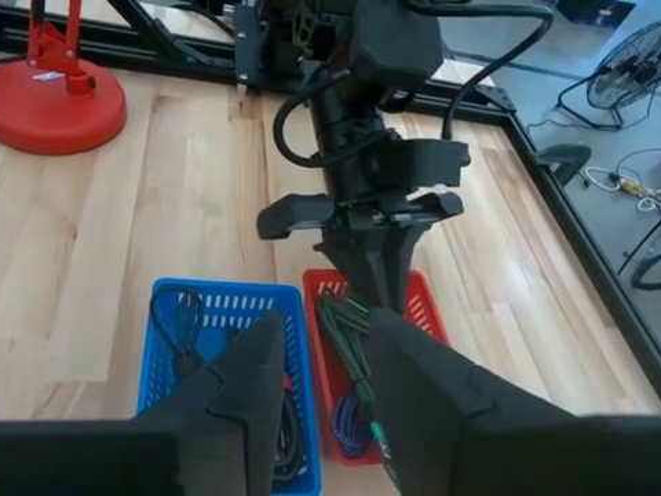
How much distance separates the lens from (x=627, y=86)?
2.78 m

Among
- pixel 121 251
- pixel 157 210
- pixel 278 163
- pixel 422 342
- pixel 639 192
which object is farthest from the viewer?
pixel 639 192

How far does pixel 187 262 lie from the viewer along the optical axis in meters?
0.41

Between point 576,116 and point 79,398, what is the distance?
3129mm

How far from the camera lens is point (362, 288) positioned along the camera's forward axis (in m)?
0.34

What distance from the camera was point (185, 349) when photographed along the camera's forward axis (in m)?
0.32

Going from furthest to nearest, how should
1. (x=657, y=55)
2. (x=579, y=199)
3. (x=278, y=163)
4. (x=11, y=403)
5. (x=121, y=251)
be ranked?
(x=657, y=55) → (x=579, y=199) → (x=278, y=163) → (x=121, y=251) → (x=11, y=403)

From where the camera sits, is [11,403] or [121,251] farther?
[121,251]

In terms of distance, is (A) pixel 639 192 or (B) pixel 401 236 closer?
(B) pixel 401 236

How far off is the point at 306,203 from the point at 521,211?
0.41 meters

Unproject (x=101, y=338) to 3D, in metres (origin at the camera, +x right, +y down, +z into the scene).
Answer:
(-0.183, 0.072, 0.338)

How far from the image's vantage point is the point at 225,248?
1.402 ft

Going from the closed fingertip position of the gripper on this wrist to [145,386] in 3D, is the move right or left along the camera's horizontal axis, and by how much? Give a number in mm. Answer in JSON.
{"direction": "left", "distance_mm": 118}

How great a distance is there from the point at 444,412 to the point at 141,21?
0.58 meters

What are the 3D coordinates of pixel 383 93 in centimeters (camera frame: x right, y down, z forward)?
(3.5, -10.6, 31.1)

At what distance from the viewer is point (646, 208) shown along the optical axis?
2.39 m

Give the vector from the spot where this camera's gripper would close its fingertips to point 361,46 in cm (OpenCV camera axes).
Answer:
(1.8, -14.2, 16.5)

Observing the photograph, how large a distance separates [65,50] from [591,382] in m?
0.62

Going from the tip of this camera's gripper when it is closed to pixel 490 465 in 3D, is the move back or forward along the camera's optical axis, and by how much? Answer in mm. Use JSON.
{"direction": "back", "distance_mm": 52}

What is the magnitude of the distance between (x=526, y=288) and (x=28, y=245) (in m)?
0.51

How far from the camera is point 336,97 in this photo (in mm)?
340

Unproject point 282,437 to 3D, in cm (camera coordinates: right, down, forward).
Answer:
(-3.2, 12.4, 29.0)

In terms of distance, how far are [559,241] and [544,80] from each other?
2877mm

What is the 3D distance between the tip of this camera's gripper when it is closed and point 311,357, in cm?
24.0

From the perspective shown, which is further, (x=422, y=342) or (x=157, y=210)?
(x=157, y=210)

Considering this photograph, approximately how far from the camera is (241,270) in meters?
0.42

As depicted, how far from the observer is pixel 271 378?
0.07m
